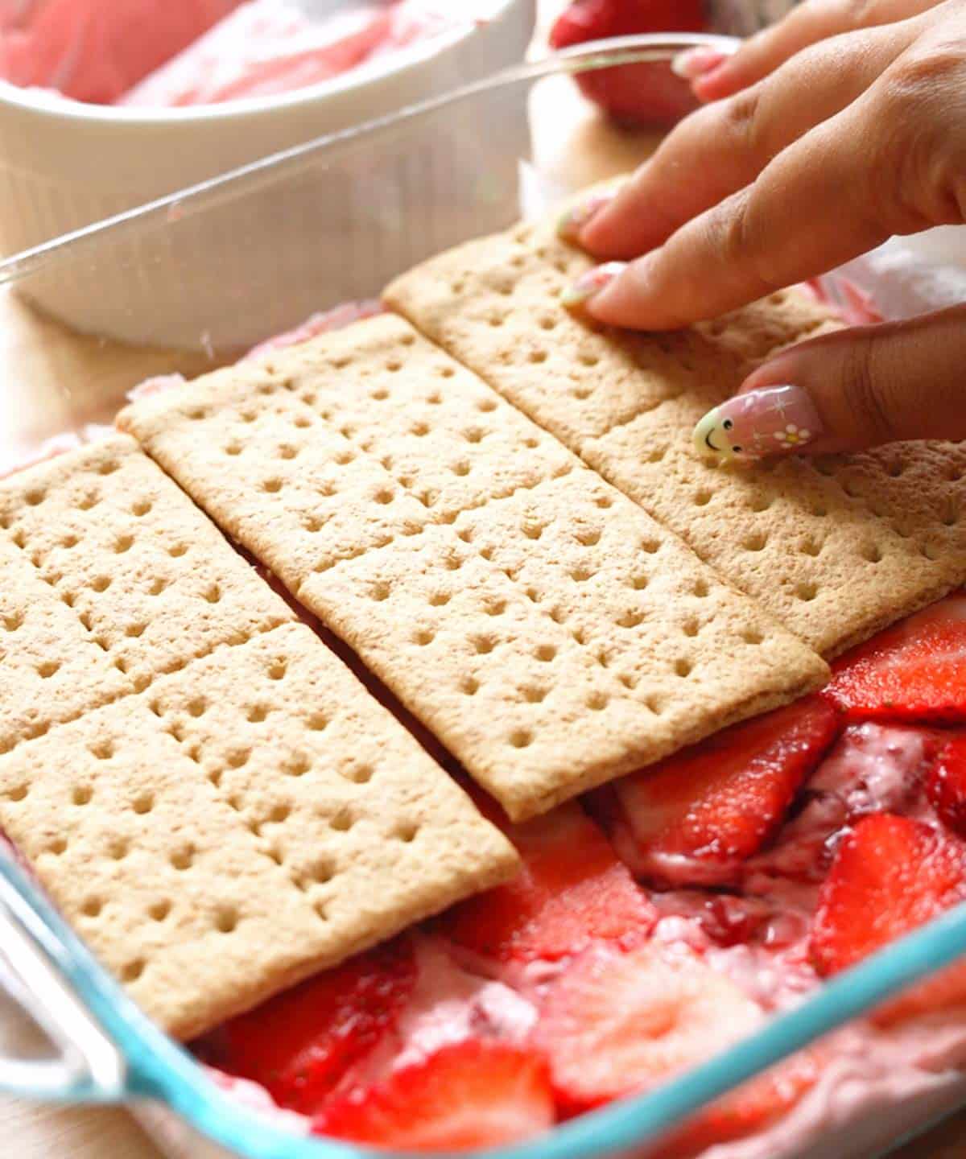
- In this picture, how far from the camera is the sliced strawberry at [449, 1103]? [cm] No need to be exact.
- Approximately 31 cm.
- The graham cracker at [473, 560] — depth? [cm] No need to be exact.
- The camera is 37 cm from the graham cracker at [473, 560].
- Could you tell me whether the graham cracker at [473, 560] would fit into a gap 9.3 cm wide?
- yes
